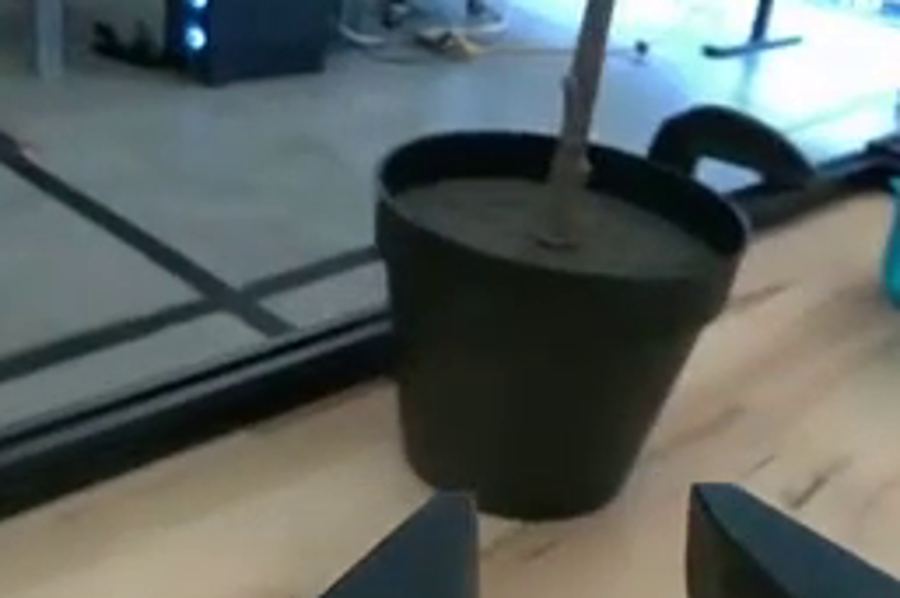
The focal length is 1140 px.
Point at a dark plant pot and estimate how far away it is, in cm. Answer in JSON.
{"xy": [548, 340], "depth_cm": 33.2}
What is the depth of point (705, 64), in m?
4.298
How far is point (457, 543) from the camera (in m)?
0.091
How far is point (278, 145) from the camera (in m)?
3.125
